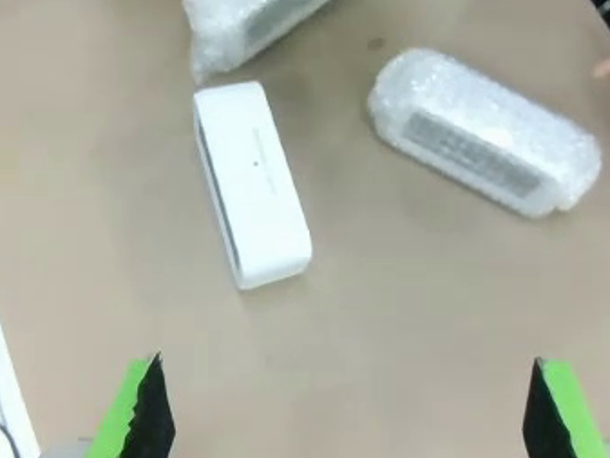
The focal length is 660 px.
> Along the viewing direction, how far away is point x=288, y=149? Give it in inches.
19.9 in
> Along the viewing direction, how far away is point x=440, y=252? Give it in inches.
19.5 in
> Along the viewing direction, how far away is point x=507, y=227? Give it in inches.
20.0 in
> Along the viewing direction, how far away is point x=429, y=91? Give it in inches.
17.7 in
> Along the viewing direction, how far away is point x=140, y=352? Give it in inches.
17.7 in
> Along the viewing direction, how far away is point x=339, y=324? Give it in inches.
18.5 in
